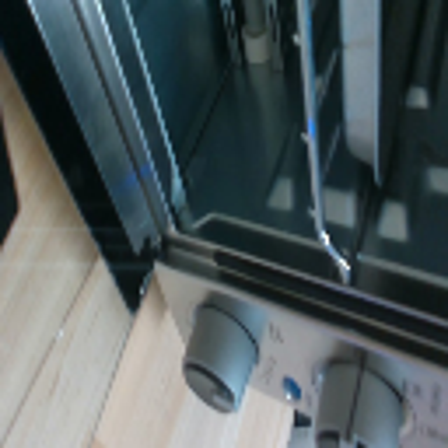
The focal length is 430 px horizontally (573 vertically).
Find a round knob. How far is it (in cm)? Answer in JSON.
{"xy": [218, 351], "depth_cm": 18.9}
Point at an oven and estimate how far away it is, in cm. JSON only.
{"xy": [264, 124], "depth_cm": 20.9}
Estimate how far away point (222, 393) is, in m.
0.19
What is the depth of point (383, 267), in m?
0.16
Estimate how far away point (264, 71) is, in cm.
22.9
